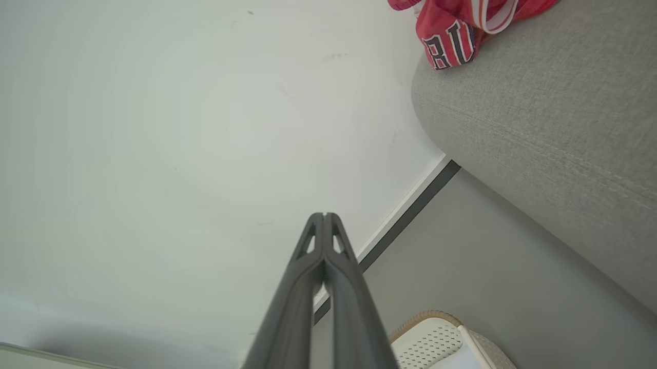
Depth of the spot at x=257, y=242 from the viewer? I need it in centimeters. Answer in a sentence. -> In this image, the depth of the spot at x=257, y=242 is roughly 69.2 centimeters.
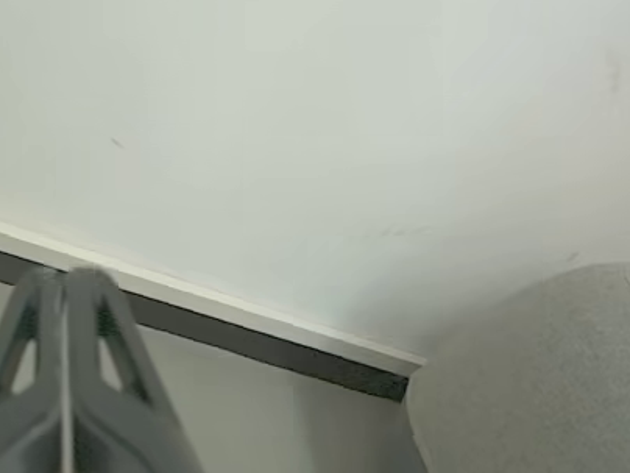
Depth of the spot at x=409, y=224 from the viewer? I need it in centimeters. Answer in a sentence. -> In this image, the depth of the spot at x=409, y=224 is roughly 82.0 centimeters.
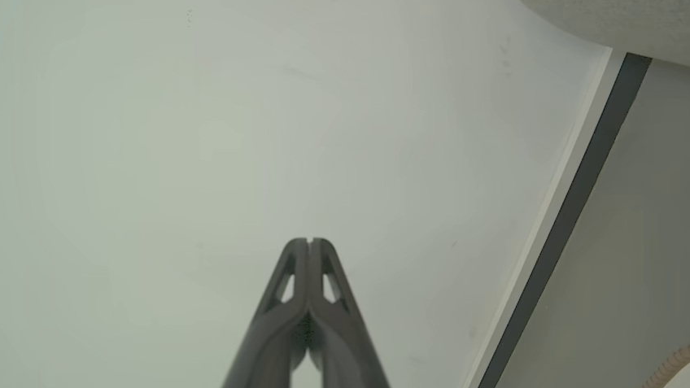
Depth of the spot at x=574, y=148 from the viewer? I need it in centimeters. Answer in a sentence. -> In this image, the depth of the spot at x=574, y=148 is roughly 60.5 centimeters.
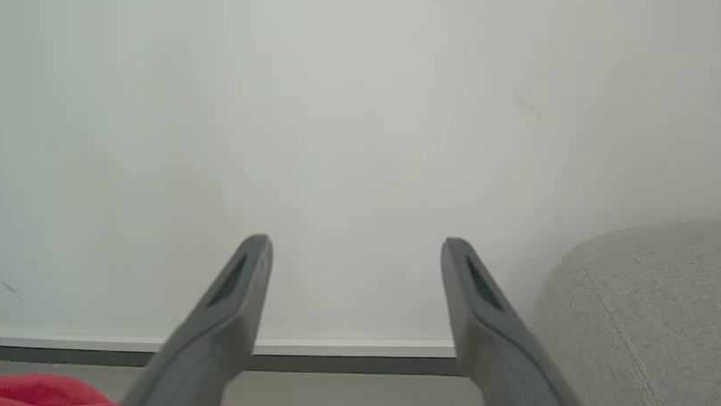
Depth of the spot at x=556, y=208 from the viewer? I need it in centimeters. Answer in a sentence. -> In this image, the depth of the spot at x=556, y=208 is roughly 55.9 centimeters.
